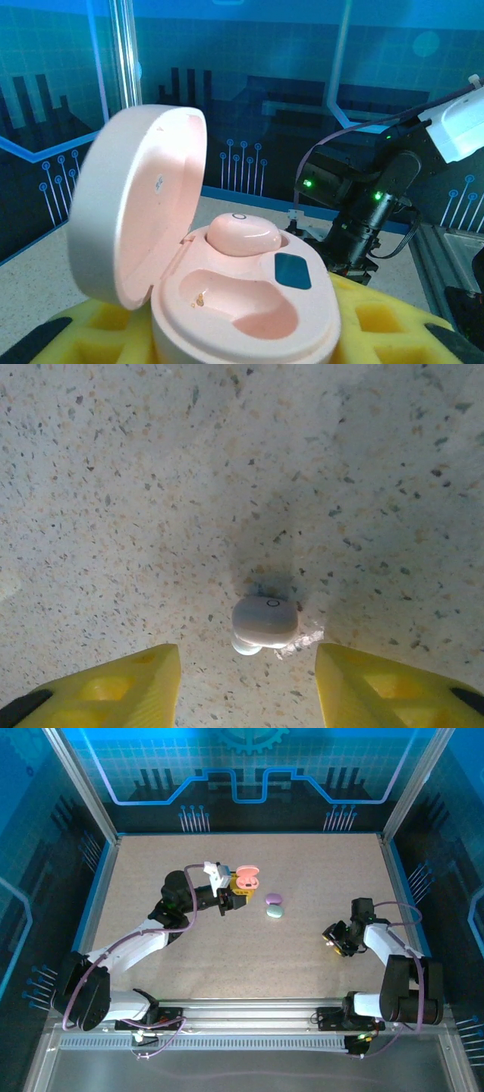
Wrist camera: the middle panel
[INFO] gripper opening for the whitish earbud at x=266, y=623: 2.1 centimeters
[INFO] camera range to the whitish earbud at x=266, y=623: 8.9 centimeters
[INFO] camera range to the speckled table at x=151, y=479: 9.8 centimeters
